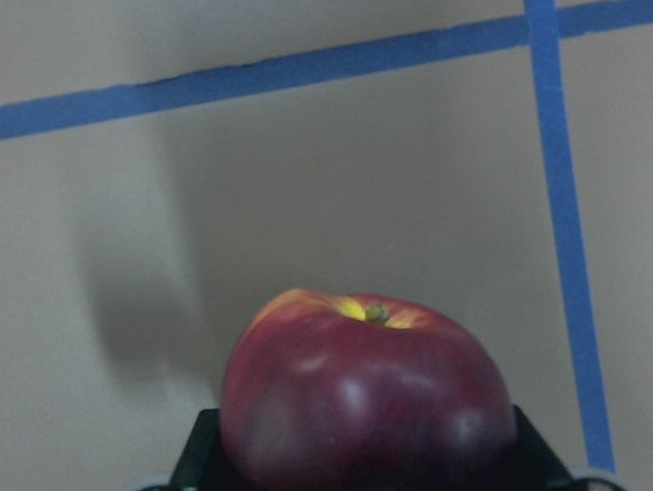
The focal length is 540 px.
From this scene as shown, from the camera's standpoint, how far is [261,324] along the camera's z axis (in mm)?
158

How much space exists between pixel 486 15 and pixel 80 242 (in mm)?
147

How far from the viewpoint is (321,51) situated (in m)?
0.168

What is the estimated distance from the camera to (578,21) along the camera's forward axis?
17.8 centimetres

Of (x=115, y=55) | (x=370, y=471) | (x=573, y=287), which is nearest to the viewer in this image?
(x=370, y=471)

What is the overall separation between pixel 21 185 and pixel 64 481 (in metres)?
0.094

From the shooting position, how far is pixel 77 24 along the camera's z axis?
15.7 cm

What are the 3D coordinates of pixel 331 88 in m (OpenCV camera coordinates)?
(0.001, -0.050, 0.170)

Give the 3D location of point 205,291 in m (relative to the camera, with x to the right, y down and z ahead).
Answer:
(-0.038, 0.015, 0.171)

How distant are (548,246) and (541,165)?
2.8cm

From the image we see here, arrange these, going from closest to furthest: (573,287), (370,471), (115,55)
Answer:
(370,471) < (115,55) < (573,287)

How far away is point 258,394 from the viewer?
0.142m

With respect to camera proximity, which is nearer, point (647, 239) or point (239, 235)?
point (239, 235)

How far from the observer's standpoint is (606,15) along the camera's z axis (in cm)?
17.9

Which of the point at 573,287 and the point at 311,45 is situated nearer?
the point at 311,45

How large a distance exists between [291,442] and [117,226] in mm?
83

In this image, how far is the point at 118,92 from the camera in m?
0.161

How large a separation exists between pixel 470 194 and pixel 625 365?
86 millimetres

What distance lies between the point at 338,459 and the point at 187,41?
12.7 centimetres

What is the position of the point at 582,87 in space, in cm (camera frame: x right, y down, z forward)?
(8.6, -5.3, 18.2)

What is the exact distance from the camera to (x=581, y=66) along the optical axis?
0.593 ft

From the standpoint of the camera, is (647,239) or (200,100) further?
(647,239)

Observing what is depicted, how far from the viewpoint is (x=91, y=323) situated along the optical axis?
6.56 inches
